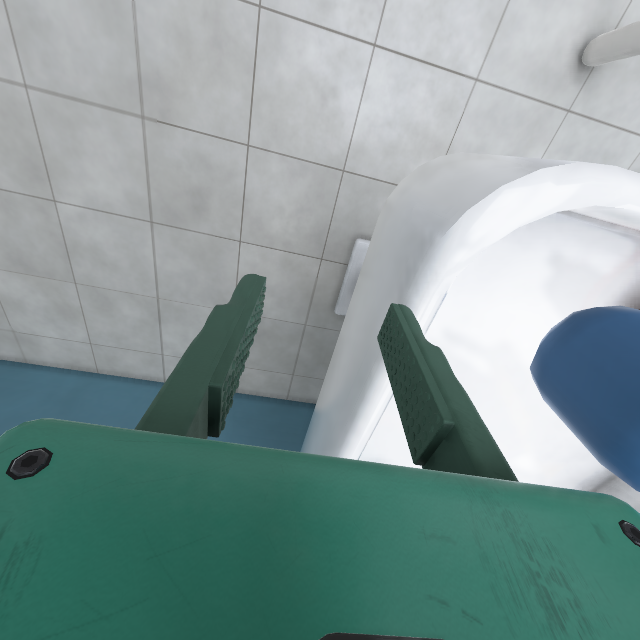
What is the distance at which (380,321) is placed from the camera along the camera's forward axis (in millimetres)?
212

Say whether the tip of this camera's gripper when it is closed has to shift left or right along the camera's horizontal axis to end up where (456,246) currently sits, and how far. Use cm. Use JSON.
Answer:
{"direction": "right", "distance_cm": 7.0}

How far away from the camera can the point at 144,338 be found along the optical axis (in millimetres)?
1222

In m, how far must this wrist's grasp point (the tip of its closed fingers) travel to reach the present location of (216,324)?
0.067

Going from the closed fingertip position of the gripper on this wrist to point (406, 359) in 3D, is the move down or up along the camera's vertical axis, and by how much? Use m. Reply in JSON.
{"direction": "down", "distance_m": 0.025}

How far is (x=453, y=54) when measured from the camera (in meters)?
0.749

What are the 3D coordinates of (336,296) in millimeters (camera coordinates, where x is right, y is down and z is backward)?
(67, -95, -1134)

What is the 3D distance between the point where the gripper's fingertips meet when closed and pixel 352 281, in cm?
94.1

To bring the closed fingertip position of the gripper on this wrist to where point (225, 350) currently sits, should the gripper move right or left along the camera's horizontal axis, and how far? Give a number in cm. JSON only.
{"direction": "left", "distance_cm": 3.0}

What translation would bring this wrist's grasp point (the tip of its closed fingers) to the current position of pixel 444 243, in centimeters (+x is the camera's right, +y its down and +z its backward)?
(6.5, -3.2, -0.6)

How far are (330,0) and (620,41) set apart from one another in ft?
2.257

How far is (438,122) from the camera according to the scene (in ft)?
2.719

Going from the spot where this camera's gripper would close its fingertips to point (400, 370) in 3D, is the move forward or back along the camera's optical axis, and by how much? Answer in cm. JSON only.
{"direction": "back", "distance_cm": 3.4}

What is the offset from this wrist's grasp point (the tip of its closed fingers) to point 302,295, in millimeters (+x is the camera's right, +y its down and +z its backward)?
(-73, -89, -981)

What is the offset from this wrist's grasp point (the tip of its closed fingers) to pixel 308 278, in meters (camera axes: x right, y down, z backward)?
(-0.047, -0.151, -0.942)

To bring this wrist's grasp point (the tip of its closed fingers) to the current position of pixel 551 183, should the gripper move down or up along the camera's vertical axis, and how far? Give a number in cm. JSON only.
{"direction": "up", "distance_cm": 5.6}

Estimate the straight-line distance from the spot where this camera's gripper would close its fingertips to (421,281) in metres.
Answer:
0.061

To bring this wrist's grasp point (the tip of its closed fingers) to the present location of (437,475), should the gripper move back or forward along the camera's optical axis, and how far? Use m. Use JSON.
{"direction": "back", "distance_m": 0.096}

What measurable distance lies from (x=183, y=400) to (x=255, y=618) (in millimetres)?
44
